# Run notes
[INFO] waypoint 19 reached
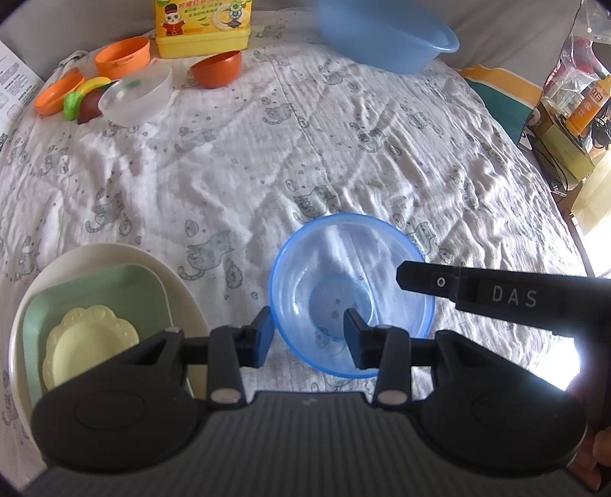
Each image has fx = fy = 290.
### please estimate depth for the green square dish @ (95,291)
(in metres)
0.165 metres.

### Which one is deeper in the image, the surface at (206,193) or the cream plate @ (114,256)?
The surface at (206,193).

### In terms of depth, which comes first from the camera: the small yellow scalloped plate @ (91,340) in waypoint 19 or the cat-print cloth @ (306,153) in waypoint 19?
The small yellow scalloped plate.

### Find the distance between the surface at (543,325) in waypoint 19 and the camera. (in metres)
0.069 metres.

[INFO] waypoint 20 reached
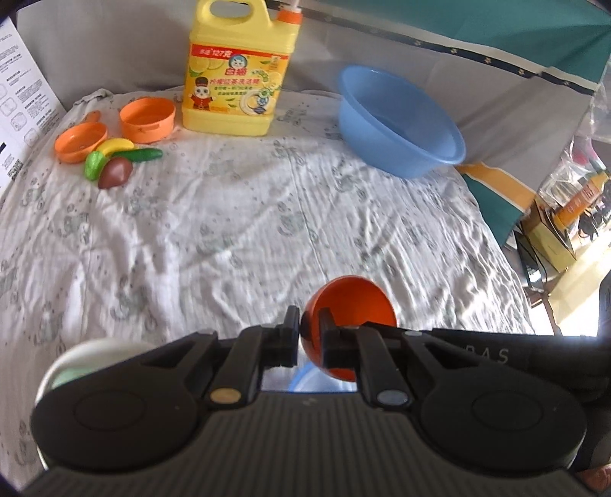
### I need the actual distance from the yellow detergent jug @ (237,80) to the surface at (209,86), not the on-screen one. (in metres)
0.042 metres.

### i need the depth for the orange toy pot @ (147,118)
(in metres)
0.377 metres.

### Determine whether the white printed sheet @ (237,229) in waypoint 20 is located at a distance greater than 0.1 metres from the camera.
Yes.

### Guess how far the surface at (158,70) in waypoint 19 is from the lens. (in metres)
0.263 metres.

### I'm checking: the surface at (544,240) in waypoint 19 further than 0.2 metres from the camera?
Yes.

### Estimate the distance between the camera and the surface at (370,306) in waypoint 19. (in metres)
0.202 metres.

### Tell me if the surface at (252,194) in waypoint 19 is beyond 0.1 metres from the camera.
Yes.

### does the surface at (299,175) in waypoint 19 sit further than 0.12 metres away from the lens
Yes.

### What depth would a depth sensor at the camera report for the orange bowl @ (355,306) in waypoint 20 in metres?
0.170 metres.

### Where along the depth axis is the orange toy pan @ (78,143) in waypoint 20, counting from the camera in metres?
0.313 metres.

